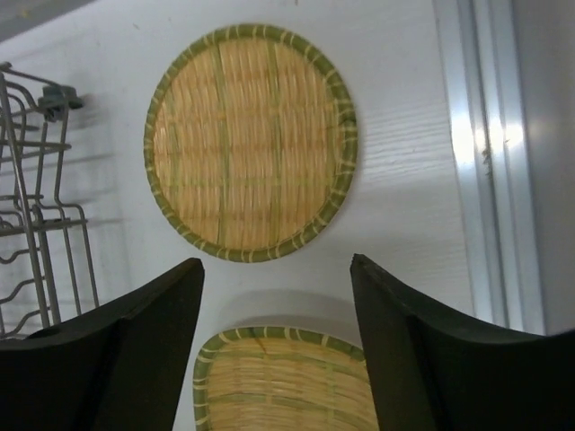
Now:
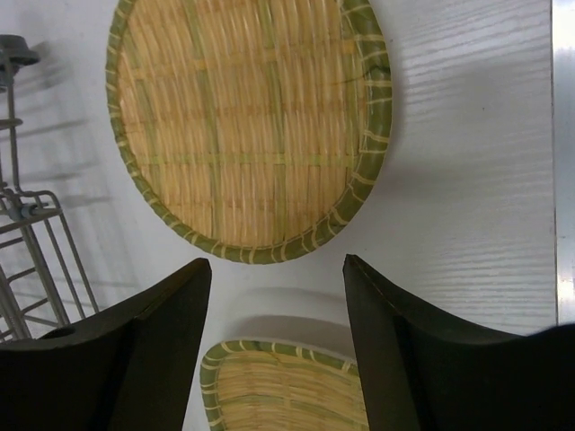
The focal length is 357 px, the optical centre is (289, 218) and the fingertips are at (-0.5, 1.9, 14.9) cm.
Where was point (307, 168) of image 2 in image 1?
[298, 187]
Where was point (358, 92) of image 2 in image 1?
[335, 135]
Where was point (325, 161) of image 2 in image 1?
[311, 182]
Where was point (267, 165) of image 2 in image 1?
[266, 186]
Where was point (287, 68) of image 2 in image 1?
[287, 119]
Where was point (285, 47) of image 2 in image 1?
[286, 106]
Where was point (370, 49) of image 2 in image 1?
[344, 108]
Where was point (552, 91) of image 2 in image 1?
[451, 141]
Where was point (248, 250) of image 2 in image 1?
[248, 252]
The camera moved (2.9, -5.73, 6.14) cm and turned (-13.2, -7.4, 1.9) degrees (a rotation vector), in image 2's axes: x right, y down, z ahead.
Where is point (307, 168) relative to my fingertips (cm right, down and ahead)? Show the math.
Same point in image 1: (298, 187)
Lens distortion: small
With the camera's turn undone = (298, 187) rotated by (13.2, 7.4, -1.9) degrees = (344, 99)
Parallax in y = 99 - 168 = -69 px
Pixels from centre = 99 - 218 = -119 px
Depth = (focal length * move down - pixels from centre * move ahead) / parallax = (357 * (-5.73) - (-119) * 6.14) / (-69) = (-2045.61 - (-730.66)) / (-69) = -1314.95 / (-69) = 19.1 cm
Right of the camera = (x - centre x) * depth / focal length = (307 - 289) * 19.1 / 357 = 1.0 cm
Down from the camera = (y - centre y) * depth / focal length = (168 - 218) * 19.1 / 357 = -2.7 cm
Offset = (right, down, depth) - fingertips = (1.0, -2.7, 19.1) - (-0.5, 1.9, 14.9) = (1.5, -4.6, 4.2) cm
Between the fingers? no
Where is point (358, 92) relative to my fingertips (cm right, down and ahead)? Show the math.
Same point in image 1: (335, 135)
Lens distortion: small
With the camera's turn undone = (335, 135) rotated by (13.2, 7.4, -1.9) degrees = (385, 35)
Parallax in y = 35 - 92 = -57 px
Pixels from centre = 35 - 218 = -183 px
Depth = (focal length * move down - pixels from centre * move ahead) / parallax = (357 * (-5.73) - (-183) * 6.14) / (-57) = (-2045.61 - (-1123.62)) / (-57) = -921.99 / (-57) = 16.2 cm
Right of the camera = (x - centre x) * depth / focal length = (358 - 289) * 16.2 / 357 = 3.1 cm
Down from the camera = (y - centre y) * depth / focal length = (92 - 218) * 16.2 / 357 = -5.7 cm
Offset = (right, down, depth) - fingertips = (3.1, -5.7, 16.2) - (-0.5, 1.9, 14.9) = (3.6, -7.6, 1.3) cm
Between the fingers? no
